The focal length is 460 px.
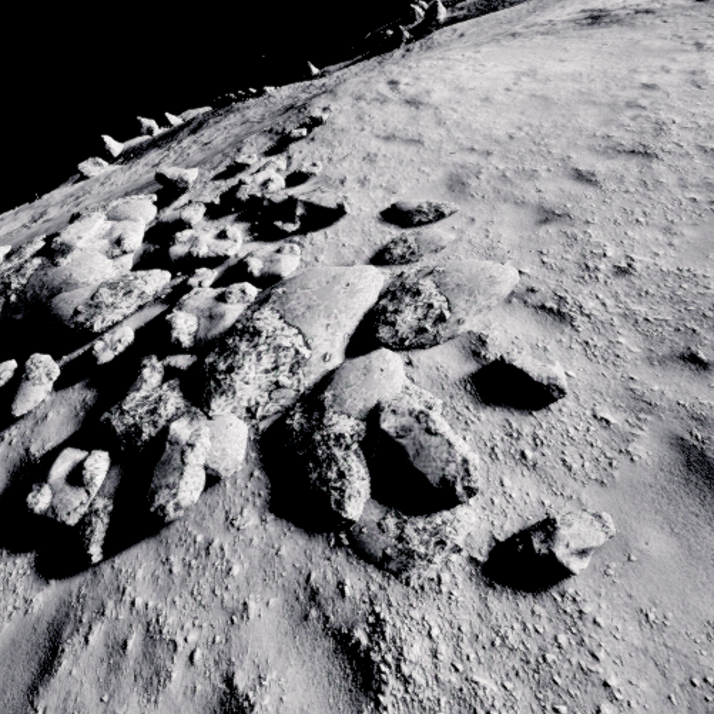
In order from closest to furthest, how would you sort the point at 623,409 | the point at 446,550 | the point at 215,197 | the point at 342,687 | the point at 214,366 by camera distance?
the point at 342,687, the point at 446,550, the point at 623,409, the point at 214,366, the point at 215,197

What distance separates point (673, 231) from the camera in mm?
6054

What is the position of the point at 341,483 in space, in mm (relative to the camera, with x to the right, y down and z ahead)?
(-156, 1164, 4284)

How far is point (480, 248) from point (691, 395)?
10.6 feet

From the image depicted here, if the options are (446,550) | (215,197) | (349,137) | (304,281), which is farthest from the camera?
(349,137)

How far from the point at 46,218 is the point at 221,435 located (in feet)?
71.9

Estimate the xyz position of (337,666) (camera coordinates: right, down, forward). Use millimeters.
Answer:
(-157, 2273, 3476)

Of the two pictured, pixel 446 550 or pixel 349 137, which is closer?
pixel 446 550

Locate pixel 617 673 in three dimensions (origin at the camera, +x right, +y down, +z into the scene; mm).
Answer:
(1681, 2040, 3135)

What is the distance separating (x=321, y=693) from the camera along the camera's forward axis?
11.1 ft

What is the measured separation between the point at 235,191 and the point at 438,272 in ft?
17.2

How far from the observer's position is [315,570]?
156 inches

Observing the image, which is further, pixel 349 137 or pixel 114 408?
pixel 349 137

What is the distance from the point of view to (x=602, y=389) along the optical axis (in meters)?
4.67

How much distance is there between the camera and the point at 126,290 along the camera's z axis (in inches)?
279

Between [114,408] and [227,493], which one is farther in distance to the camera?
[114,408]

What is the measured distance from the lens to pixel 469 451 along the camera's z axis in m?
4.23

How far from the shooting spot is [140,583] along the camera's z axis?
4.32m

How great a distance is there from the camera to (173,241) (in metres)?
7.88

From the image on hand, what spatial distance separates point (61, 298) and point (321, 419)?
5.36 meters

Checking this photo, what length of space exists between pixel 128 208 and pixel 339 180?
4.35 meters

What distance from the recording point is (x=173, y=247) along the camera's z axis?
780 cm

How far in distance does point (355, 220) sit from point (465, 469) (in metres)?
5.15
